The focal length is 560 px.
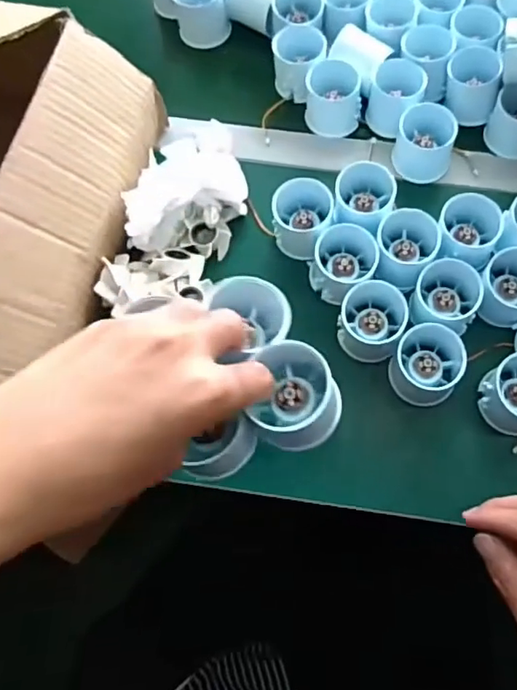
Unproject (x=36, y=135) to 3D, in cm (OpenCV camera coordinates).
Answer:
(-16.1, -16.2, 42.9)

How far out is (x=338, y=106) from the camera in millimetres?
514

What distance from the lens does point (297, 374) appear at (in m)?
0.349

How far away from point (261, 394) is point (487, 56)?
0.415 metres

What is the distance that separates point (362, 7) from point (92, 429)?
51.7 centimetres

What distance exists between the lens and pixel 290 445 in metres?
0.348

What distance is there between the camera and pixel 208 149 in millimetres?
508

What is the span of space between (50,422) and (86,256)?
250mm

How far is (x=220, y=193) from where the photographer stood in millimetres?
491

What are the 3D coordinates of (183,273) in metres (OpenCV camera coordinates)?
(-0.057, -0.066, 0.482)

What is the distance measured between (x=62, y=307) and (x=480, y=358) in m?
0.333

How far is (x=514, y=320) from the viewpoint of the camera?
442mm

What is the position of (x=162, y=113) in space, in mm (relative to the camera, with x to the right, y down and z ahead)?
(-87, -228, 532)

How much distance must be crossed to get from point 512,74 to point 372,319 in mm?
260

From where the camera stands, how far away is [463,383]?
1.467 feet

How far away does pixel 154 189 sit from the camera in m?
0.474

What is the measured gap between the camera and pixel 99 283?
1.528ft
